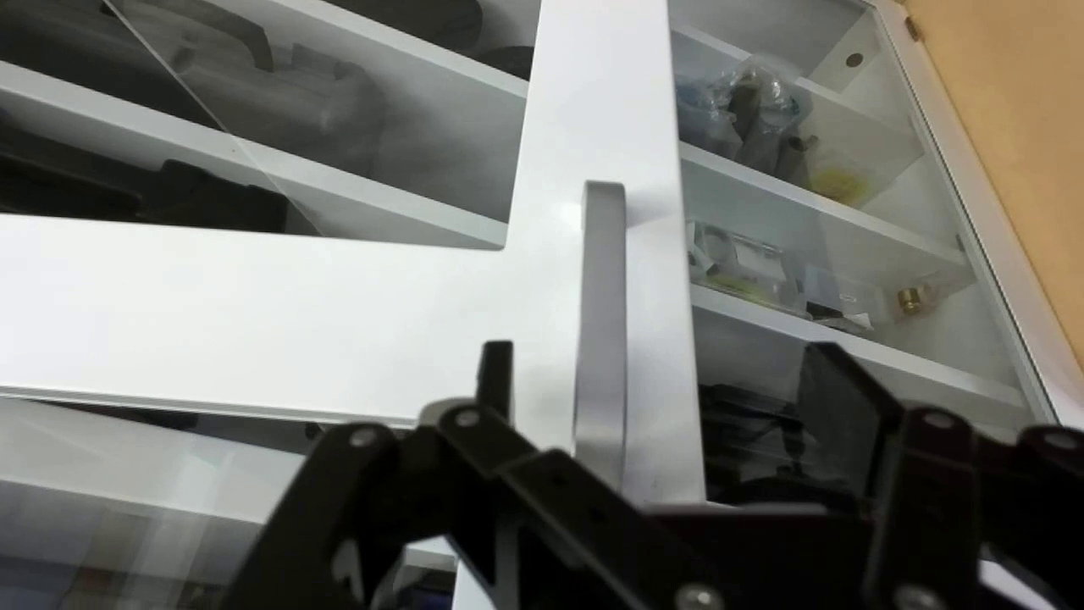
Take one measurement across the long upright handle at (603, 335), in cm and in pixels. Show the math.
True size: about 1.2 cm
Edge pixels: (580, 335), (627, 336)
Size in pixels = sqrt((627 - 580)^2 + (336 - 335)^2) = 47 px
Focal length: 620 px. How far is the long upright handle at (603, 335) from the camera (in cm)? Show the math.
Depth = focal length * true size / size in pixels = 620 * 1.2 / 47 = 15.8 cm
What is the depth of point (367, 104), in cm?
63.8
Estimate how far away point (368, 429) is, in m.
0.111
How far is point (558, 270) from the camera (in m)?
0.207
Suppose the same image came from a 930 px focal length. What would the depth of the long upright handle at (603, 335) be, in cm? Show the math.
Depth = focal length * true size / size in pixels = 930 * 1.2 / 47 = 23.7 cm
